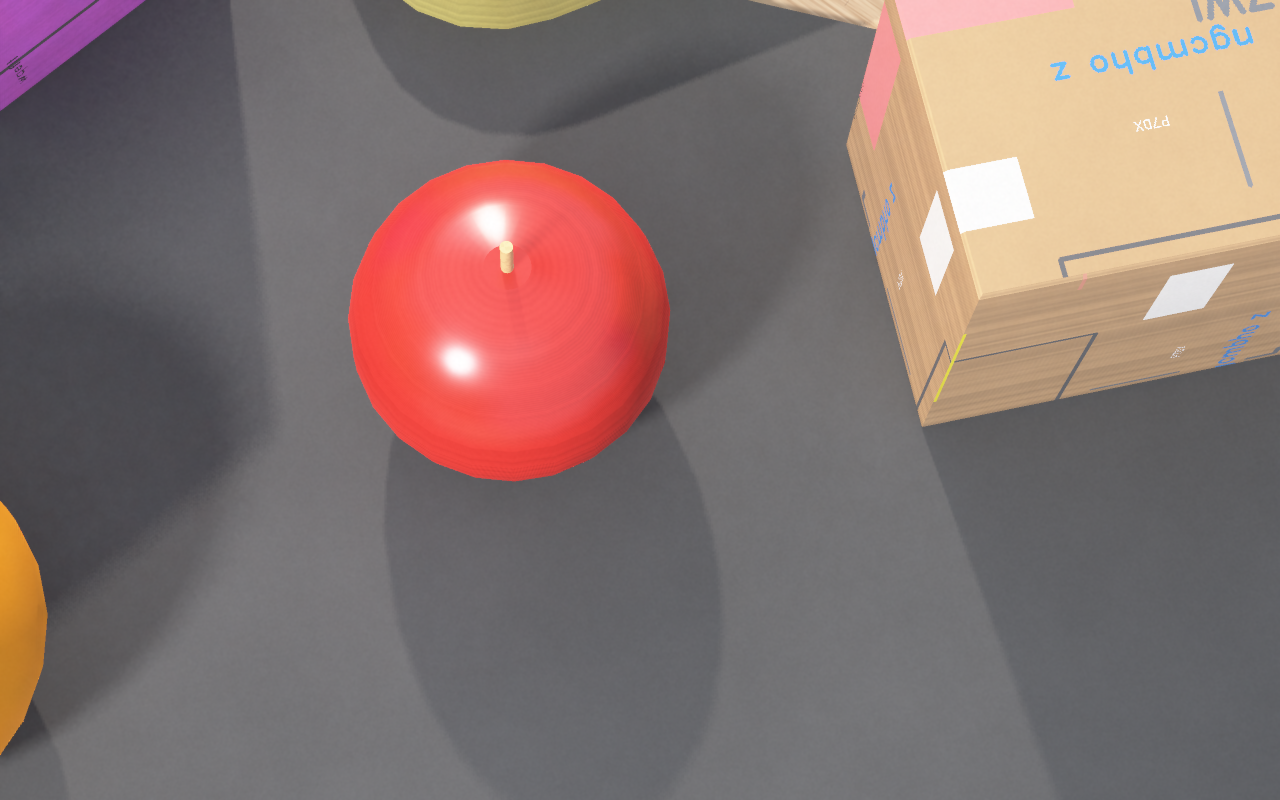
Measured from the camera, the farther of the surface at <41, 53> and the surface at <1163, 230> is the surface at <41, 53>.
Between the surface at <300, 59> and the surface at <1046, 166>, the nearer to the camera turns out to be the surface at <1046, 166>.
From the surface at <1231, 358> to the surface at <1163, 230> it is 8 cm.
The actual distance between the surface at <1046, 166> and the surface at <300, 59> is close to 18 cm.
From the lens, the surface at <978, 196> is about 47 cm away.
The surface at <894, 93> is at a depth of 50 cm.
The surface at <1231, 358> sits 54 cm from the camera.
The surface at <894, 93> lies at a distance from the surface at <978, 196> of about 4 cm.
